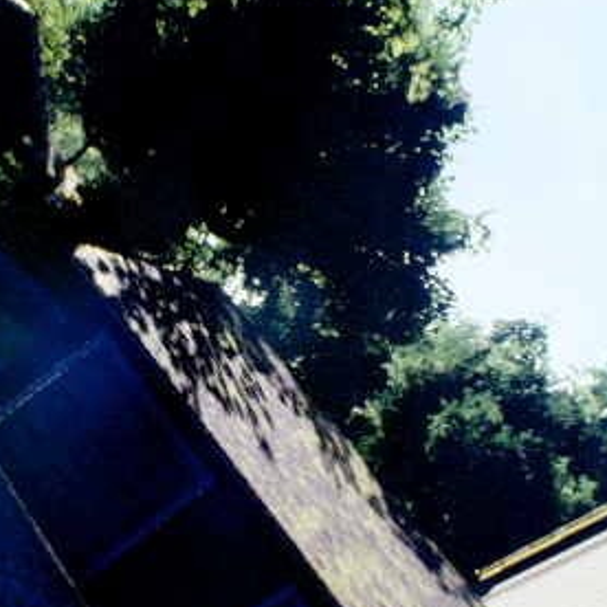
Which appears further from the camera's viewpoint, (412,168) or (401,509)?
(412,168)

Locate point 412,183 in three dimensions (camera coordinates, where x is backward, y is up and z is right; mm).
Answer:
(-41494, 6695, 5865)

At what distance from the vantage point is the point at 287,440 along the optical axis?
532 inches

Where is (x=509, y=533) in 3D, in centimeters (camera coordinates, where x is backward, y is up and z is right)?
(-4160, -1301, 1126)

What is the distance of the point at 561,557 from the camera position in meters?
19.1

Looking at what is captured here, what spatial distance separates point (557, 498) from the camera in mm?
40574

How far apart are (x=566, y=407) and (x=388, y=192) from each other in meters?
21.9

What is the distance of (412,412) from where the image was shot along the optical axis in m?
51.0

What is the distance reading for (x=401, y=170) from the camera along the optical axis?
41.3 meters

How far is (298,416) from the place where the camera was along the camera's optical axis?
1533cm

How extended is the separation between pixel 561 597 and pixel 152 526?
9.61 m

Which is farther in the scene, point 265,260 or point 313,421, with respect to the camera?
point 265,260

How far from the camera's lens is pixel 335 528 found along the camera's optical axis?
39.9 feet

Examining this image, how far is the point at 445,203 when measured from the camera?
42.6 meters

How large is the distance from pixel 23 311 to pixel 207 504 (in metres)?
17.6

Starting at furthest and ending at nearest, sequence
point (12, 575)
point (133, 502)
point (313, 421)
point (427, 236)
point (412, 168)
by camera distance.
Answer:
point (427, 236) → point (412, 168) → point (313, 421) → point (133, 502) → point (12, 575)

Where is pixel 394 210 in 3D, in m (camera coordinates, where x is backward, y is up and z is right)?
(-44.92, 5.66, 5.32)

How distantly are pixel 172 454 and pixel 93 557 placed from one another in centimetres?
222

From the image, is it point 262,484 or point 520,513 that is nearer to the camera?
point 262,484

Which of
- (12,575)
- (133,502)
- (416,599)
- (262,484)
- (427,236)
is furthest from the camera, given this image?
(427,236)

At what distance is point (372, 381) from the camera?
223 ft

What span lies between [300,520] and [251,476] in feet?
3.56

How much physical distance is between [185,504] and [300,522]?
2073mm
